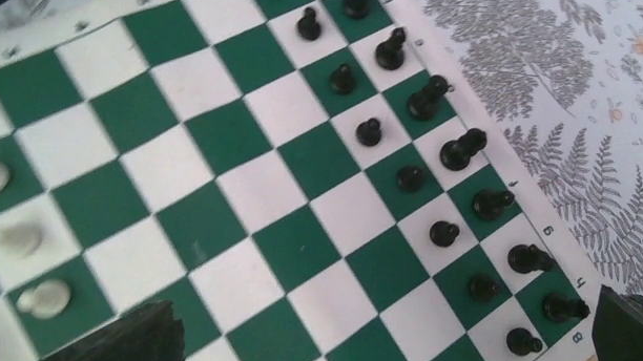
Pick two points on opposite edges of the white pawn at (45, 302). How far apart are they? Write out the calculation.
Physical span ~ 1.6 cm
Opposite edges: (37, 285), (52, 315)
Apparent span = sqrt((52 - 37)**2 + (315 - 285)**2) = 34 px
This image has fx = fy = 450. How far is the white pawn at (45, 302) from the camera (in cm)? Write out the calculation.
Depth = focal length * physical span / apparent span = 450 * 1.6 / 34 = 21.2 cm
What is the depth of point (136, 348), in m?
0.080
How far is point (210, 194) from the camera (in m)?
0.247
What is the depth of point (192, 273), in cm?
23.5
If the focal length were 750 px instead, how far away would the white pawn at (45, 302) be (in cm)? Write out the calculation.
Depth = focal length * physical span / apparent span = 750 * 1.6 / 34 = 35.3 cm
